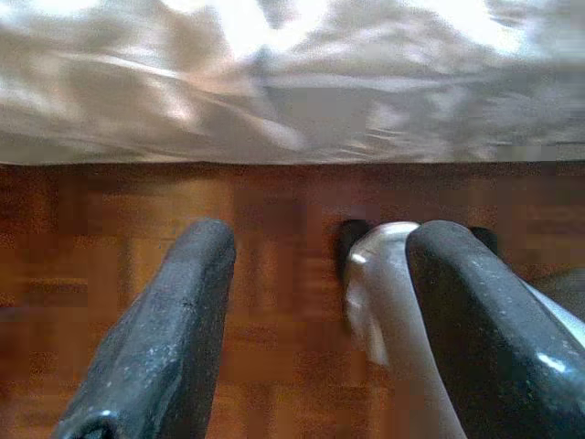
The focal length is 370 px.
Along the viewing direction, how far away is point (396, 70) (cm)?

~24.6 cm

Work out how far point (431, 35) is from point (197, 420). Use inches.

~9.6 in

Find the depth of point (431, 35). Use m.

~0.228 m

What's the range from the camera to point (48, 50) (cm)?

~23.5 cm

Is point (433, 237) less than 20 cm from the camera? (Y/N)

Y

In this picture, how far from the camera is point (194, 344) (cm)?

~6.2 cm

